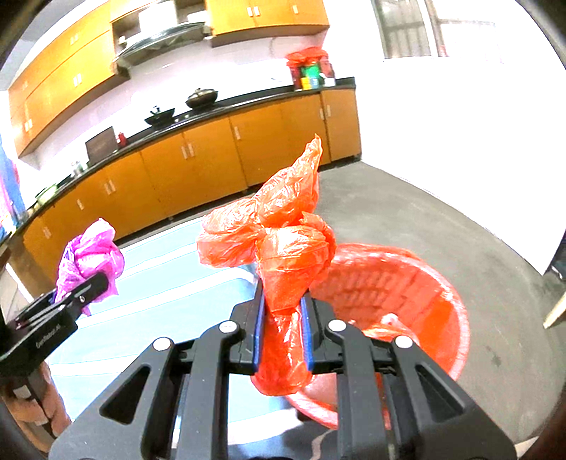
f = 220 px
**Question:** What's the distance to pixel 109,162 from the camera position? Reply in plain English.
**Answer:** I'd estimate 128.1cm.

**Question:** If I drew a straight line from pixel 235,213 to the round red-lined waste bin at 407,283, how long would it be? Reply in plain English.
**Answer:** Looks like 31.4cm.

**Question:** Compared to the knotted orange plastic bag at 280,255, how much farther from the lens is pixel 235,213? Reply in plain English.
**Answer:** Depth difference is 2.7cm.

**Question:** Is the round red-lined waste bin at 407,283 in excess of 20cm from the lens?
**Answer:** yes

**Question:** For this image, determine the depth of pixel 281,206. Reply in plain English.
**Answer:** Approximately 12.9cm.

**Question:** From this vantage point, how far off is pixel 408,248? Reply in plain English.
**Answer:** It's 97.9cm away.

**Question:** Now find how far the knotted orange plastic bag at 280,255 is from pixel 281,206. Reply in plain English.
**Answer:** roughly 3.2cm

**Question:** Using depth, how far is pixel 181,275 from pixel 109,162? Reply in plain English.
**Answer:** Looks like 161.6cm.

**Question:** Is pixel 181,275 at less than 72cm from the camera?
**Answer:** yes

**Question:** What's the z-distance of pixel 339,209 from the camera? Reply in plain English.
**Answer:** About 138.8cm.

